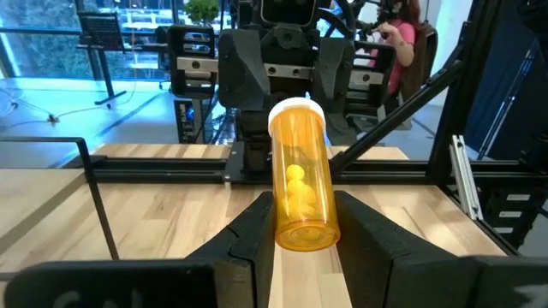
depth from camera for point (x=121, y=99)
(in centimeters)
The depth is 378 centimeters.
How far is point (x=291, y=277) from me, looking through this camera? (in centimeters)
It's roughly 34 centimeters from the lens.
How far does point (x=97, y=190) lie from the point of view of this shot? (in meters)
I'd estimate 0.29 meters.
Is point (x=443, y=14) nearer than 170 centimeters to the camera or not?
no
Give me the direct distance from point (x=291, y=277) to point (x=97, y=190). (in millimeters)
~242 millimeters
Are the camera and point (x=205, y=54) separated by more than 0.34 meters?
no
